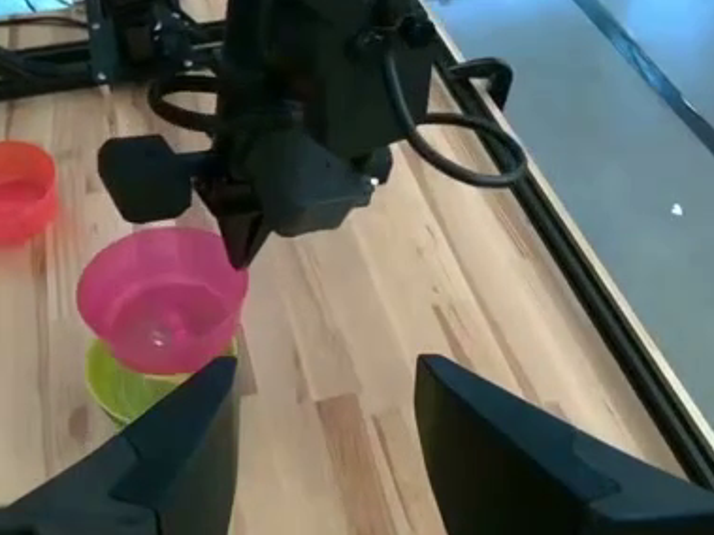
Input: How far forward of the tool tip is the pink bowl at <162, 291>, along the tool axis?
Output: 13.8 in
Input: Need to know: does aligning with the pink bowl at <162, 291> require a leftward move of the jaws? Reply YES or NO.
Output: YES
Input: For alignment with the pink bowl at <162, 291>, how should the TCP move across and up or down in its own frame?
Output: left 4.0 in; down 4.9 in
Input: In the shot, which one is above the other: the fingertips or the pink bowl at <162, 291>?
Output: the pink bowl at <162, 291>
